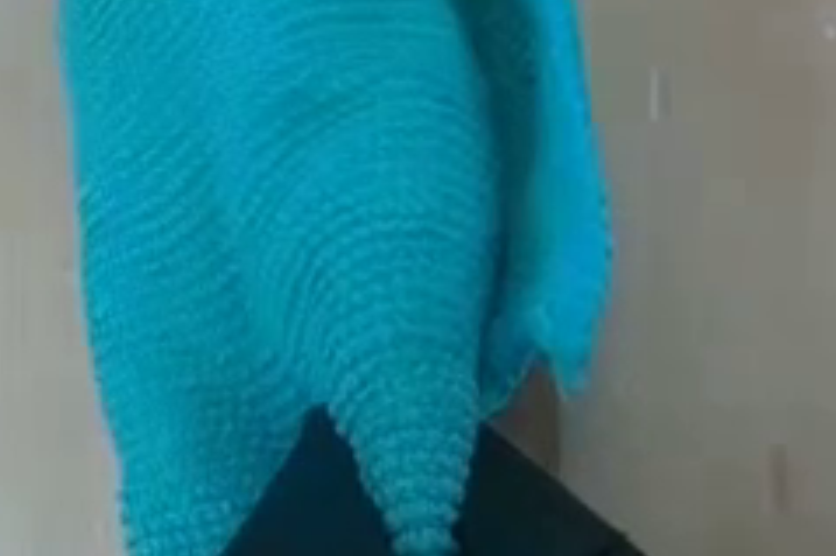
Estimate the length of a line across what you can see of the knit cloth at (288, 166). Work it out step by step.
Real size ~ 5.6 cm
Edges: (80, 199), (588, 119)
Apparent size = sqrt((588 - 80)**2 + (199 - 119)**2) = 514 px
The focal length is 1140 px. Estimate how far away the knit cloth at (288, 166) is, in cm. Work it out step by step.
Depth = focal length * real size / apparent size = 1140 * 5.6 / 514 = 12.4 cm
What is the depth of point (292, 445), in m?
0.103
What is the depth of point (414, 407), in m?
0.096
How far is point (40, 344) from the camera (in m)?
0.157
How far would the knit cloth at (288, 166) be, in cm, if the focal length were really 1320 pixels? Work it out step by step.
Depth = focal length * real size / apparent size = 1320 * 5.6 / 514 = 14.4 cm
